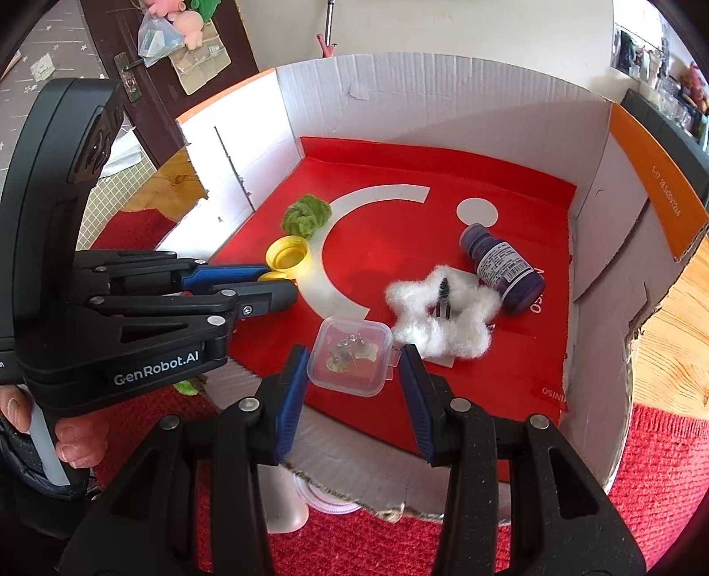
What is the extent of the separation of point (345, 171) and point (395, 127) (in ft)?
0.21

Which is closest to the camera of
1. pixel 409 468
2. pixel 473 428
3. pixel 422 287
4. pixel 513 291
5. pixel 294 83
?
pixel 473 428

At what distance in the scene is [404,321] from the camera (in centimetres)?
12.9

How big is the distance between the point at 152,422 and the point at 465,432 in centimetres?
19.8

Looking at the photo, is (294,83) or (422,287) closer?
(422,287)

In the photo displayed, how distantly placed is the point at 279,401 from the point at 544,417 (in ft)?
0.27

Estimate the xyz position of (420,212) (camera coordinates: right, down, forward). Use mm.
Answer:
(51, -52, 195)

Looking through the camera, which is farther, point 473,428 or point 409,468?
point 409,468

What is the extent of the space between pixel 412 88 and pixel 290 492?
0.863 ft

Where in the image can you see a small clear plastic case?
(349, 357)

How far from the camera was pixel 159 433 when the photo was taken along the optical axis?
5.3 centimetres

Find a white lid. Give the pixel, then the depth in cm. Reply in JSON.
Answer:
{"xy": [327, 500], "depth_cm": 10.2}

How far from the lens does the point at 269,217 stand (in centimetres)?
21.9

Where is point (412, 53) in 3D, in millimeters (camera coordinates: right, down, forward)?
(43, -165, 141)

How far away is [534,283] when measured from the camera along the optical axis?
118mm

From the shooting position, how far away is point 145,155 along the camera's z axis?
0.81m

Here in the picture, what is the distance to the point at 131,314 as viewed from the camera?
0.08 meters

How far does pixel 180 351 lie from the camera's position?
0.08m

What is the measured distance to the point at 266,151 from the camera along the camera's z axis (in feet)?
0.72
